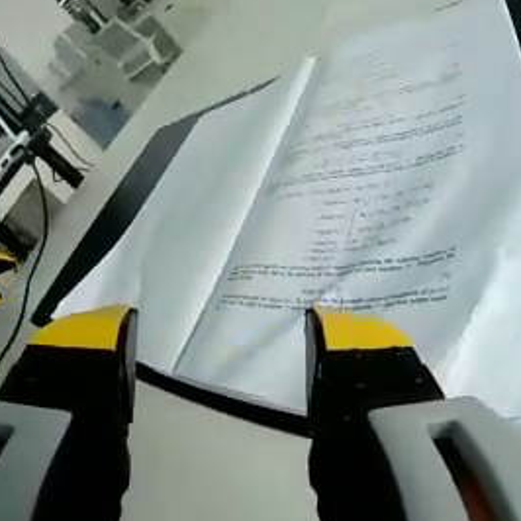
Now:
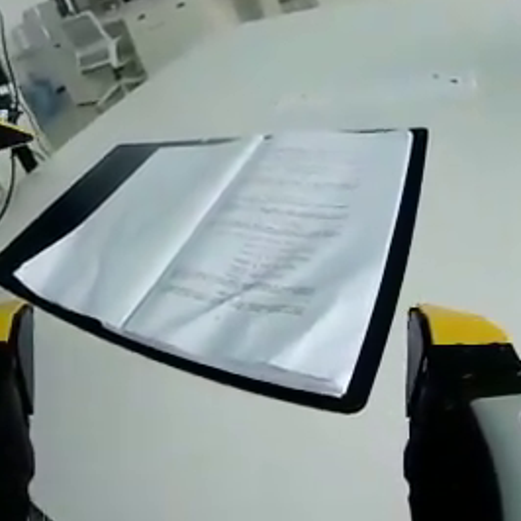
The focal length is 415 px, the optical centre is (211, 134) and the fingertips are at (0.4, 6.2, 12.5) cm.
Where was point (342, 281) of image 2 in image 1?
[495, 221]
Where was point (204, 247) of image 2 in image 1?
[269, 225]
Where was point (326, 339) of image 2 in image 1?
[498, 339]
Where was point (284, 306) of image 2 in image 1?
[412, 292]
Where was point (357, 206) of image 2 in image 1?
[473, 99]
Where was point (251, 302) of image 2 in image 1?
[356, 296]
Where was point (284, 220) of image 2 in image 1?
[375, 151]
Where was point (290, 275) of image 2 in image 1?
[408, 234]
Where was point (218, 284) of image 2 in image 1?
[300, 278]
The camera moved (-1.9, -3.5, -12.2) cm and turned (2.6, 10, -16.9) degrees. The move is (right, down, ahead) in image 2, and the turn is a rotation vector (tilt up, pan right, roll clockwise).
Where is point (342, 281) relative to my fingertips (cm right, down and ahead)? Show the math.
Same point in image 1: (495, 221)
Lens distortion: too large to triangulate
Estimated depth ≈ 27.5 cm
Right of the camera ≈ 9.5 cm
Down from the camera ≈ 10.6 cm
Offset = (right, down, depth) - fingertips = (9.5, 10.6, 27.5) - (0.4, 6.2, 12.5) = (9.1, 4.4, 15.0) cm
Between the fingers? no
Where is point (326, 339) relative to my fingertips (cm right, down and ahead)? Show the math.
Same point in image 1: (498, 339)
Lens distortion: too large to triangulate
Estimated depth ≈ 23.4 cm
Right of the camera ≈ 7.3 cm
Down from the camera ≈ 13.1 cm
Offset = (right, down, depth) - fingertips = (7.3, 13.1, 23.4) - (0.4, 6.2, 12.5) = (6.9, 6.9, 10.9) cm
Between the fingers? no
